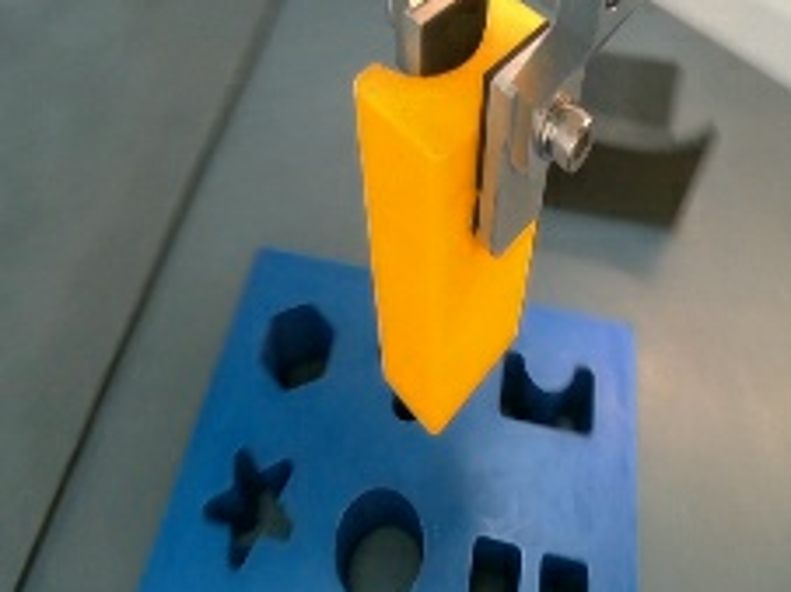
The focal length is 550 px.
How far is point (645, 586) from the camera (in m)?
0.304
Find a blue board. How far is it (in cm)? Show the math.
Position in the image: (302, 488)
Endpoints: (173, 497), (635, 497)
Size in pixels = 635 - 173 = 462 px
Actual size: about 23.0 cm
Distance = focal length * actual size / size in pixels = 550 * 23.0 / 462 = 27.4 cm
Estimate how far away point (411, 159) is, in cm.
12.7
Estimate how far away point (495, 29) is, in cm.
14.1
